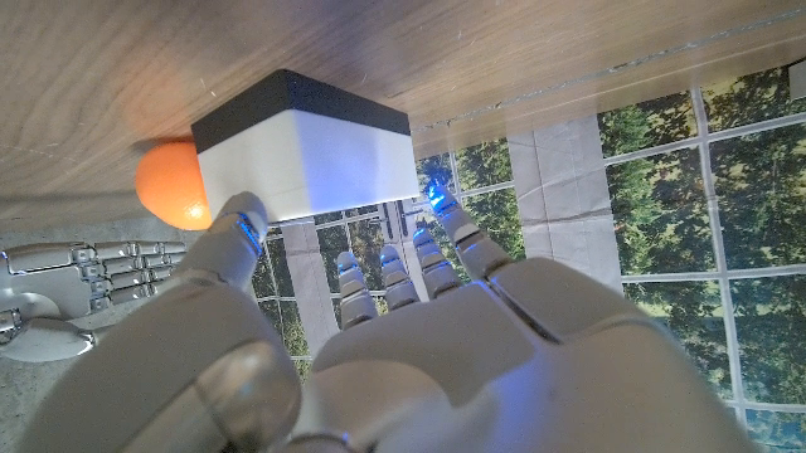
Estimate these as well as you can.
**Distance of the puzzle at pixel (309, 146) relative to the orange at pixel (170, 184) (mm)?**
About 142 millimeters.

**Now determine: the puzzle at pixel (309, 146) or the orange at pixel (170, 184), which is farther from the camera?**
The orange.

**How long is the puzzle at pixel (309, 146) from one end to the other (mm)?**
About 184 millimeters.

